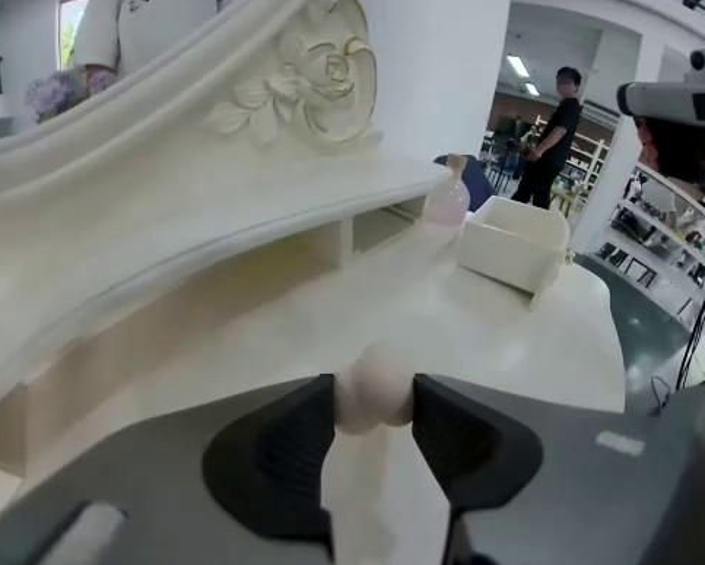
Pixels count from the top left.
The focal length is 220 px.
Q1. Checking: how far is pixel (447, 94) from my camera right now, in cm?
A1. 39.4

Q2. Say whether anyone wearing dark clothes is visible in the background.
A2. Yes, one person.

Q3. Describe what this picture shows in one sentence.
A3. A gripper with black fingertips holds a small pale rounded object in front of an ornate cream-white vanity table with a carved flower, a small drawer and a pinkish bottle, while people stand in the room beyond.

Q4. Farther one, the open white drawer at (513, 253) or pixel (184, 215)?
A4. open white drawer at (513, 253)

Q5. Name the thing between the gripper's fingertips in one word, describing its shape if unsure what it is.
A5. Ball

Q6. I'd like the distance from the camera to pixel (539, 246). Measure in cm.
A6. 17.4

